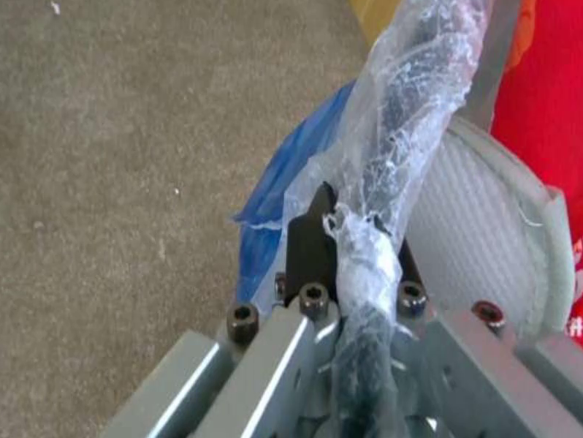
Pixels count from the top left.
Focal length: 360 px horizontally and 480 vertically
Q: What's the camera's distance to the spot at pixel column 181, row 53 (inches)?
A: 19 inches
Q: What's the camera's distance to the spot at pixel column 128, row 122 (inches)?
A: 17 inches
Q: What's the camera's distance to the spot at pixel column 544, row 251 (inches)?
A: 4 inches
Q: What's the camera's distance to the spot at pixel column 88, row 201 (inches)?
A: 15 inches
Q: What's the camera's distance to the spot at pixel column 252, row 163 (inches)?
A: 18 inches
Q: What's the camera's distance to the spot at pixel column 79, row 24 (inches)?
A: 18 inches
